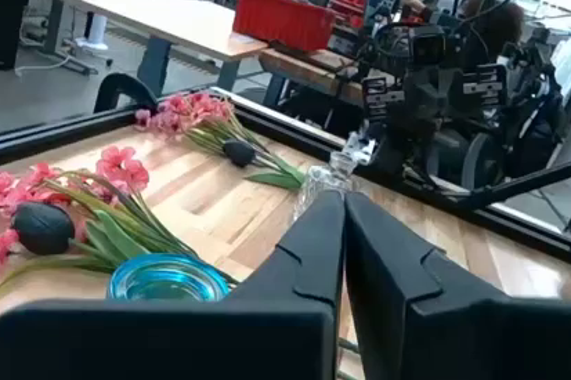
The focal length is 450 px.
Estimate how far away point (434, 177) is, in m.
0.864
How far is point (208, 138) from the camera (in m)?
0.667
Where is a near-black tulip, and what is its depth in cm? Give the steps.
Position in the image: (43, 227)
Opposite edges: (42, 202), (42, 254)
Size in pixels = 254 - 202 = 52 px
Real size ≈ 4.0 cm
Distance = focal length · real size / size in pixels = 450 · 4.0 / 52 = 34.6 cm
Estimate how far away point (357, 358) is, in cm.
36.5
